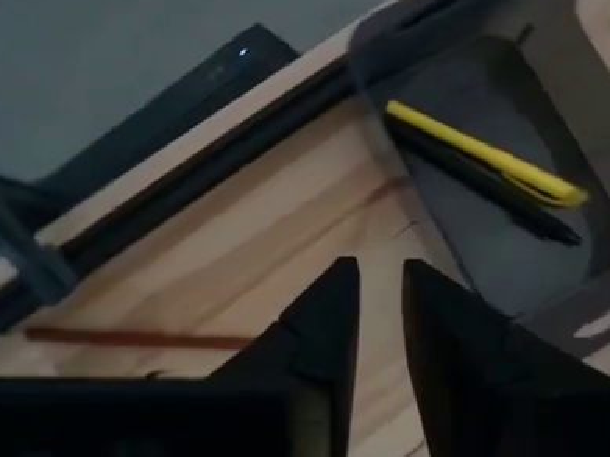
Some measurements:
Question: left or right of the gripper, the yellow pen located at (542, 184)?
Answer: Right.

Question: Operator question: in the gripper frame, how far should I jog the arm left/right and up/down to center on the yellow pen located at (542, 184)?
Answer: 113 millimeters right, 43 millimeters down.

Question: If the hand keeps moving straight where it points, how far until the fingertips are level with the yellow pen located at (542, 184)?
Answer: Approx. 201 millimeters.

